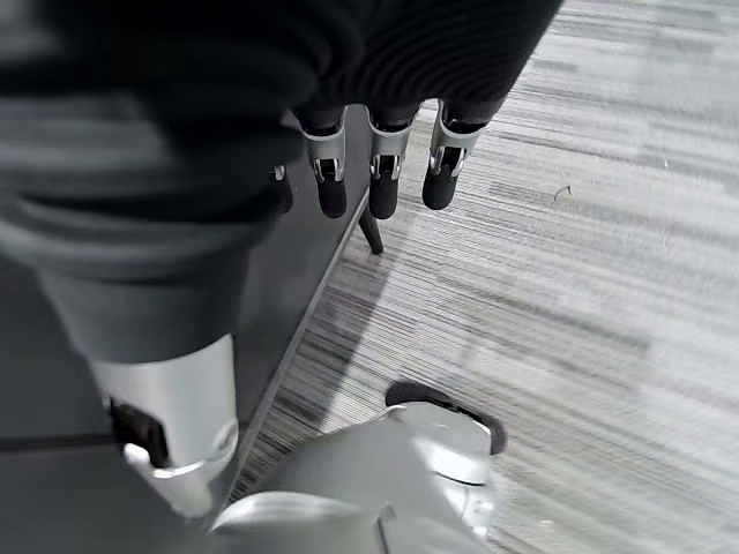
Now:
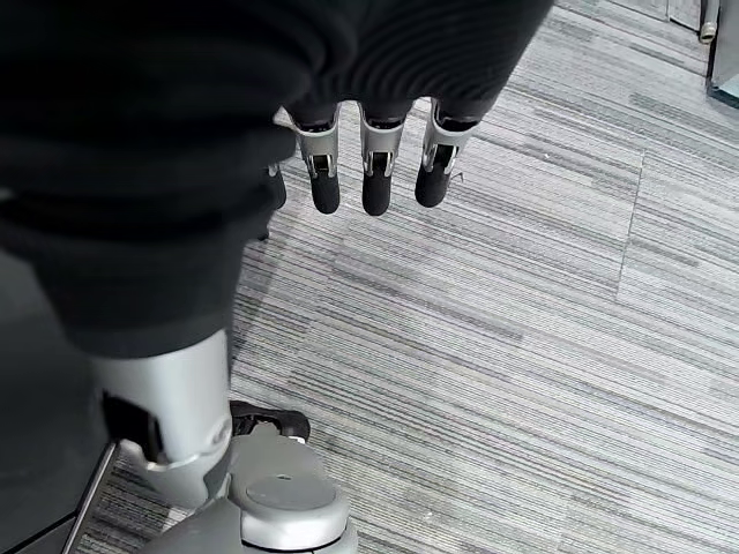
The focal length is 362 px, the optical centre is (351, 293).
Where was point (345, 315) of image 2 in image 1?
[450, 319]
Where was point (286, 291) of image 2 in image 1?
[397, 296]
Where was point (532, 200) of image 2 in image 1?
[652, 207]
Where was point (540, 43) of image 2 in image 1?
[652, 60]
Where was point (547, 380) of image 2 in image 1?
[679, 393]
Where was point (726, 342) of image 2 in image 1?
out of view
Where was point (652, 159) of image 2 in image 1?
out of view
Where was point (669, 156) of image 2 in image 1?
out of view
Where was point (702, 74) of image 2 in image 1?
out of view
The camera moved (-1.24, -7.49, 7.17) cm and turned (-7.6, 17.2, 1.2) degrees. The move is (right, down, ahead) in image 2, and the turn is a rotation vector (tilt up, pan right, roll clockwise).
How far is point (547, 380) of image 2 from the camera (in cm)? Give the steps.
Same point in image 1: (679, 393)
Lens distortion: small
With the camera's turn undone = (679, 393) rotated by (7.6, -17.2, -1.2) degrees = (516, 325)
Parallax in y = 325 - 380 = -55 px
Pixels from centre = 325 - 293 = 32 px
Depth = (focal length * move down - pixels from centre * move ahead) / parallax = (362 * (-7.49) - 32 * 7.17) / (-55) = (-2711.38 - 229.44) / (-55) = -2940.82 / (-55) = 53.5 cm
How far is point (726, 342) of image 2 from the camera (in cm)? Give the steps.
Same point in image 1: out of view, so can't triangulate
Depth by eye ~ 56.9 cm
